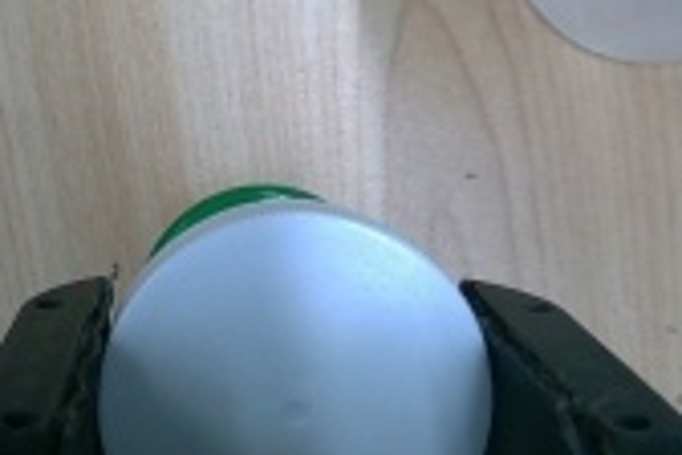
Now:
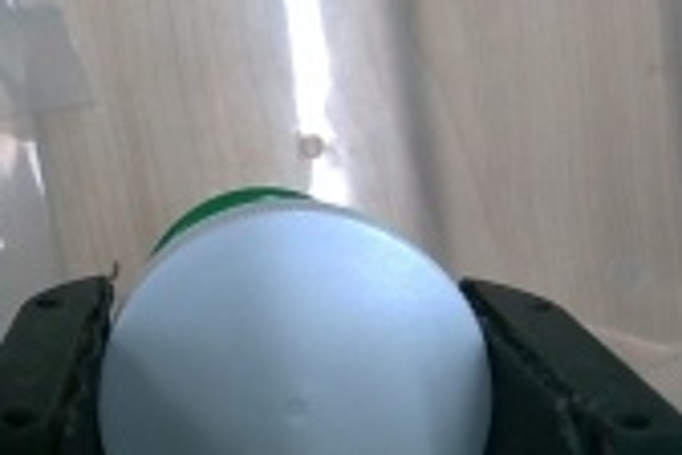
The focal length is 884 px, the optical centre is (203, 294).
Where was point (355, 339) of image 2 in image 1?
moved
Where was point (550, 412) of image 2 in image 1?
on the gripper
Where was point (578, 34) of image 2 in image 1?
out of view
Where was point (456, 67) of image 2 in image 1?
out of view
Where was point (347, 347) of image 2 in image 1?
moved
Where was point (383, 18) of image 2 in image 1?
out of view
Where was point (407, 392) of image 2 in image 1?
moved
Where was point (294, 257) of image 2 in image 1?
moved
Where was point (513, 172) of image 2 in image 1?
out of view
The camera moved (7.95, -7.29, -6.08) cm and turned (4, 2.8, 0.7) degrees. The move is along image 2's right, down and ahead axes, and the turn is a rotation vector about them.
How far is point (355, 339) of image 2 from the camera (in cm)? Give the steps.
In image 1: it moved, so can't triangulate
Estimated depth ≈ 8.9 cm
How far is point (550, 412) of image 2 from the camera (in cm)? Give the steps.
In image 1: it moves with the camera, so can't triangulate
Estimated depth ≈ 7.9 cm
